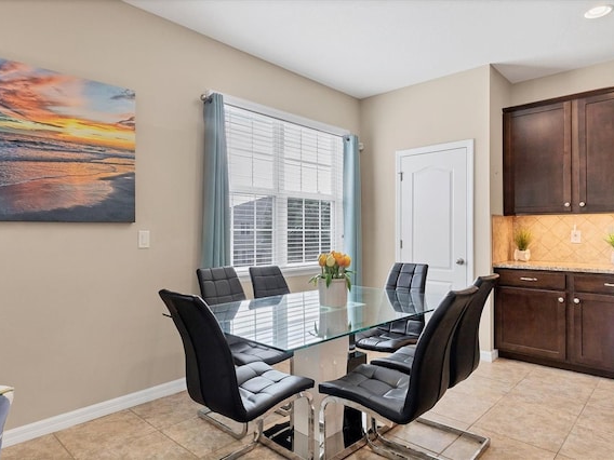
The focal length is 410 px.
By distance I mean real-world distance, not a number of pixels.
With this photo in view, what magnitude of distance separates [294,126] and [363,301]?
7.00 feet

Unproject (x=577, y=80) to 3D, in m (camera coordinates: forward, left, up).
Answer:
(4.05, -2.66, 1.47)

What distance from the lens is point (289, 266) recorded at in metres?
4.14

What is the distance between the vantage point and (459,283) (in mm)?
4190

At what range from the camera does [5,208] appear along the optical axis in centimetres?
231

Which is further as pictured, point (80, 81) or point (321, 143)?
point (321, 143)

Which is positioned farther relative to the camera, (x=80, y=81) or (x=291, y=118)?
(x=291, y=118)

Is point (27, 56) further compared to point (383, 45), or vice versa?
point (383, 45)

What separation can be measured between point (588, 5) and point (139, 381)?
419 cm

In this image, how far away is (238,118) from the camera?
3.65m

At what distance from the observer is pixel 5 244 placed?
233cm

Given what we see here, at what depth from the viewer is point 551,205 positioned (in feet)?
13.2

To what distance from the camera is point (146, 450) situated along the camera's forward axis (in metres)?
2.28

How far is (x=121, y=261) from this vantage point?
2.83 m

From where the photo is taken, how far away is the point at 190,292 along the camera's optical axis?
10.7ft

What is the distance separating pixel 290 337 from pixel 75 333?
5.11 feet

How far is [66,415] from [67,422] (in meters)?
0.05

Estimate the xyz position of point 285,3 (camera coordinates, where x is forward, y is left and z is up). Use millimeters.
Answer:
(2871, 148, 1592)

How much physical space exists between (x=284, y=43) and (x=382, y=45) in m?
0.85

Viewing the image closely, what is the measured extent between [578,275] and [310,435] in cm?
286

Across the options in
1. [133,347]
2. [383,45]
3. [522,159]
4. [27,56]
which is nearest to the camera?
[27,56]

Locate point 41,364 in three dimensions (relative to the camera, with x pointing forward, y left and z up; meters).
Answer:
(2.46, 1.61, -0.82)

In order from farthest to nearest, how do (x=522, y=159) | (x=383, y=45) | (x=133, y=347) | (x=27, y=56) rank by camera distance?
(x=522, y=159)
(x=383, y=45)
(x=133, y=347)
(x=27, y=56)
